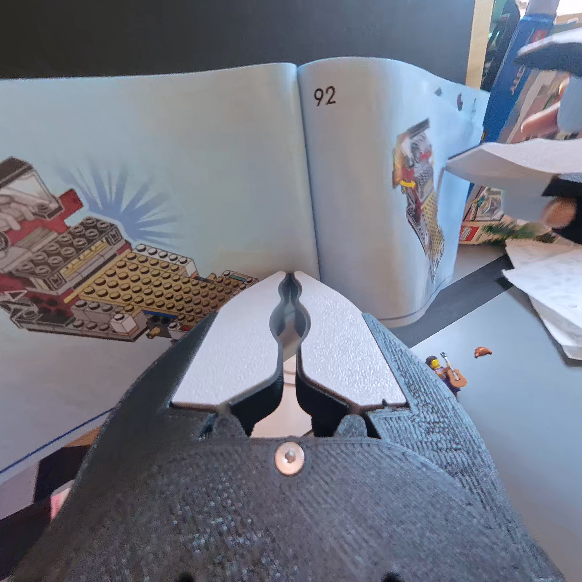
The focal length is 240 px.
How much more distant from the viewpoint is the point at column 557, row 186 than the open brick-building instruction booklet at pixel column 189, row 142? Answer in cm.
3.5
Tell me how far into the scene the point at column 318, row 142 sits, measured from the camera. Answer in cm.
11.7
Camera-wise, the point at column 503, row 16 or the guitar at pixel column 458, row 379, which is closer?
guitar at pixel column 458, row 379
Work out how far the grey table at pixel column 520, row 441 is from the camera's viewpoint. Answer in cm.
24.2
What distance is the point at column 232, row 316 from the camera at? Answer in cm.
9.4
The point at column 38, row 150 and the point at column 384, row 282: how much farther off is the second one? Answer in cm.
6.8
